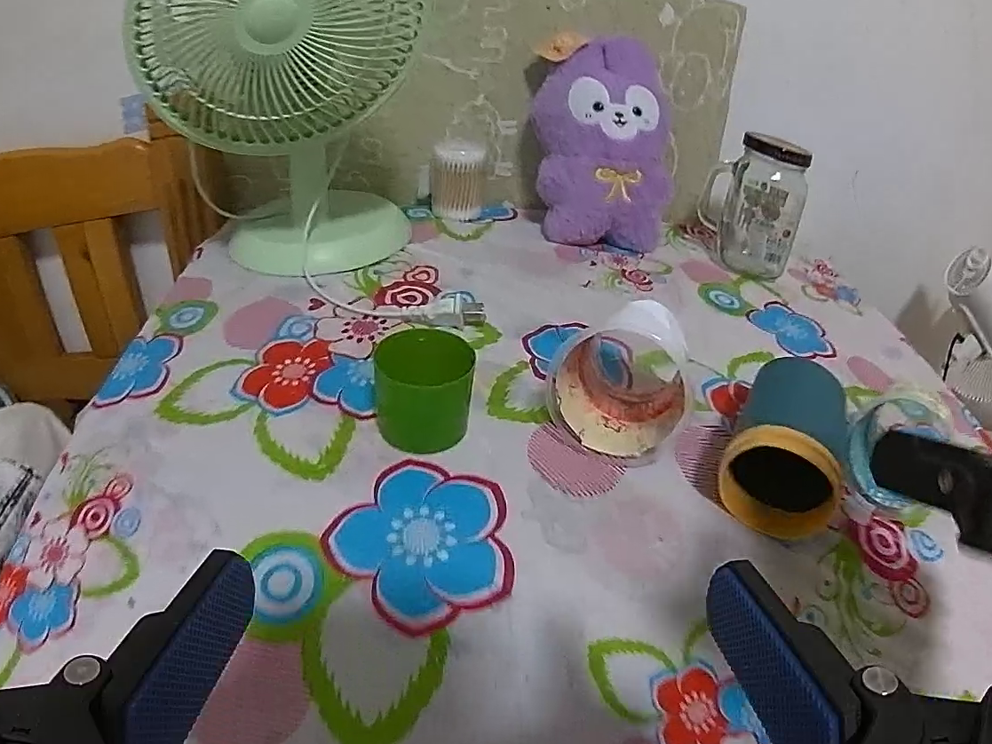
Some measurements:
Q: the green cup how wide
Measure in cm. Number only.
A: 4.7
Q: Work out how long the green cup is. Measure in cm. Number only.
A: 6.8
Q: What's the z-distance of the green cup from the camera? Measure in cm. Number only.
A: 29.5
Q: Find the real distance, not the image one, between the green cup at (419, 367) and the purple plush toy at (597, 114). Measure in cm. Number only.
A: 32.8
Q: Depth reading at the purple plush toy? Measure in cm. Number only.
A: 45.3
